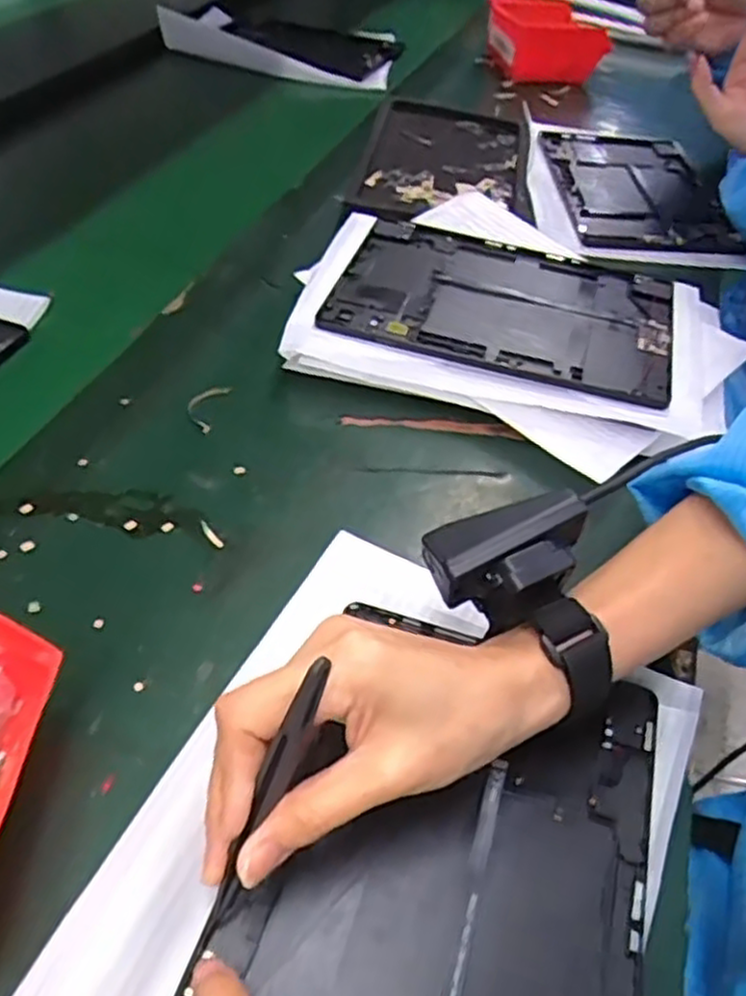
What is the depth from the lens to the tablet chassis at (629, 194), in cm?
75.4
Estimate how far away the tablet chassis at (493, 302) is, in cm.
53.0
